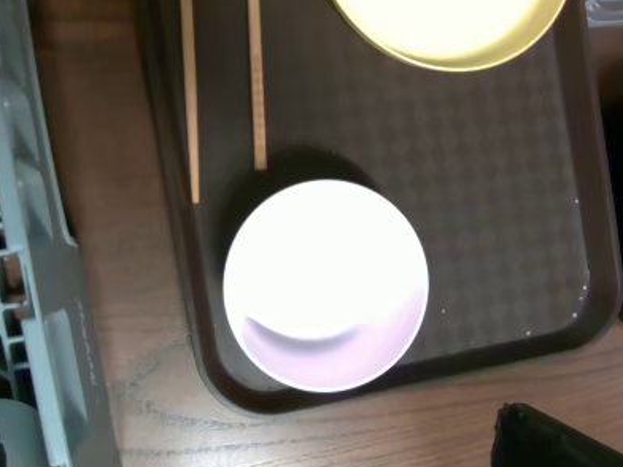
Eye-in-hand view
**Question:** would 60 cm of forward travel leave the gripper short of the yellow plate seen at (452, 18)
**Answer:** Nope.

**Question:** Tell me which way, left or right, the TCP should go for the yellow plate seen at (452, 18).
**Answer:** right

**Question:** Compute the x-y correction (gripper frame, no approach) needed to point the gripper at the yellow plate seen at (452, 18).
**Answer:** Right: 14.4 cm and up: 6.4 cm.

